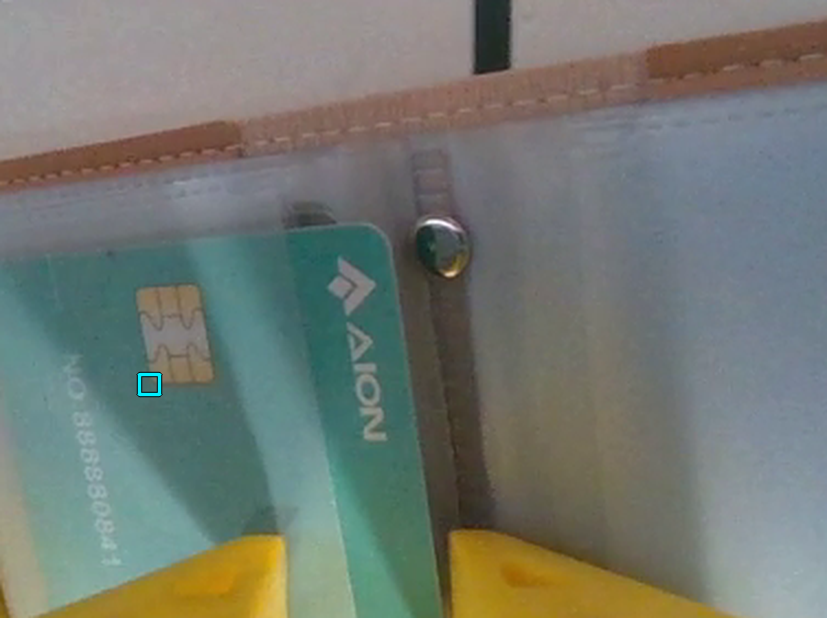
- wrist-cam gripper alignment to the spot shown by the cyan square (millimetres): left: 23, then up: 19
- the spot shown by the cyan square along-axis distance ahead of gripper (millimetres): 9
